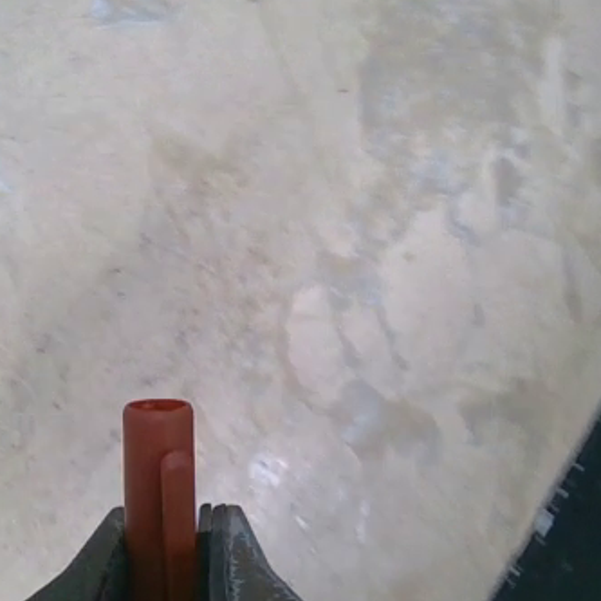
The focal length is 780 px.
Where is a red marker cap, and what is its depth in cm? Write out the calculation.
Location: (156, 466)
Opposite edges: (126, 527), (195, 526)
Size in the image = sqrt((195 - 126)**2 + (527 - 526)**2) = 69 px
True size ~ 1.0 cm
Depth = focal length * true size / size in the image = 780 * 1.0 / 69 = 11.3 cm
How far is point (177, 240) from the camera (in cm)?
26.2
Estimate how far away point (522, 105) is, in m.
0.33
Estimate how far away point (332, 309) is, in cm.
28.2
